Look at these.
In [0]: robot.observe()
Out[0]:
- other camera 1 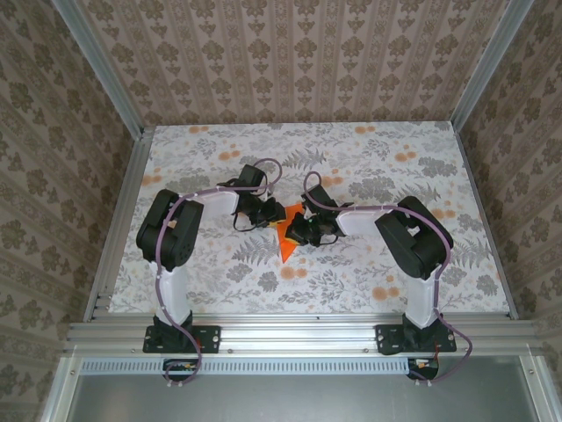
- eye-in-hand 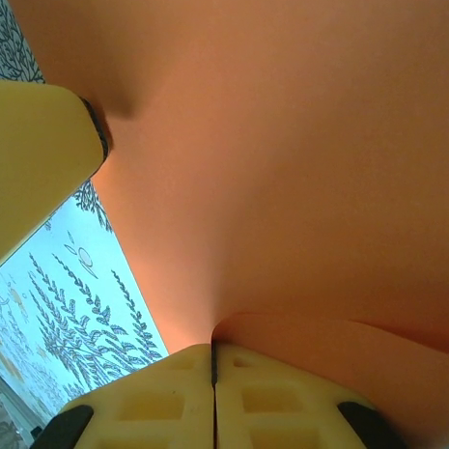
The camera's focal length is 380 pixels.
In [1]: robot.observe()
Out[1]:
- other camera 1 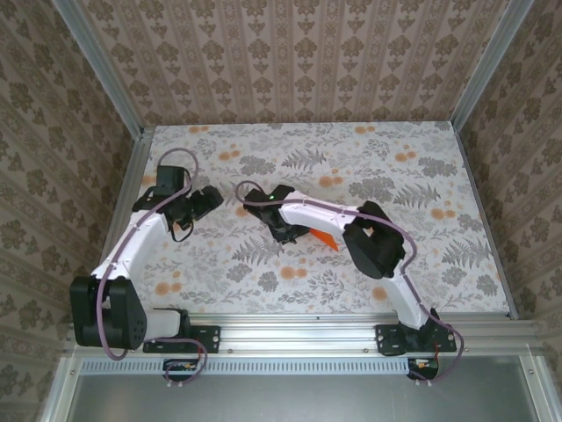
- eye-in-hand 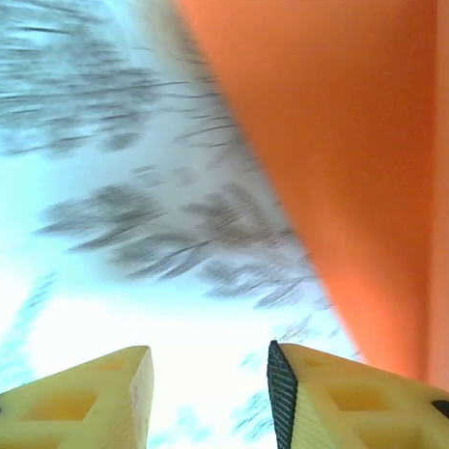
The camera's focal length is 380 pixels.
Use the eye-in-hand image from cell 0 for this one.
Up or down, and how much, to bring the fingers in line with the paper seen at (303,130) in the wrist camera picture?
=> That's 60 mm up, gripper frame.
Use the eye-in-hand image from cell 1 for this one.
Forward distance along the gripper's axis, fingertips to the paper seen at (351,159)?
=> 39 mm more.
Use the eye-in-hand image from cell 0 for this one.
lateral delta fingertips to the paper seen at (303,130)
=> Around 12 mm to the right.
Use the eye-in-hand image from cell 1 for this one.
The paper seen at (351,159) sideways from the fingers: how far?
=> Close to 42 mm to the right.
